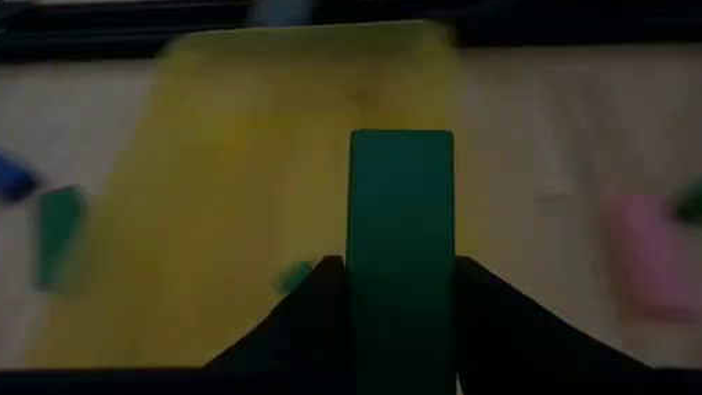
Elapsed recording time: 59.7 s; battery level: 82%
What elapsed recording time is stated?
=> 59.7 seconds
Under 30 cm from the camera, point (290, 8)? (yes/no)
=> no
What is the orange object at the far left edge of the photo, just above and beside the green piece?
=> The object at the far left edge is blue, not orange.
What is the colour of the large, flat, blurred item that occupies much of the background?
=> The large, flat item is yellow.
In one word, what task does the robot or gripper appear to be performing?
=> Grasping
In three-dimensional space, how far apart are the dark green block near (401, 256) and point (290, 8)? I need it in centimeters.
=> roughly 37.6 cm
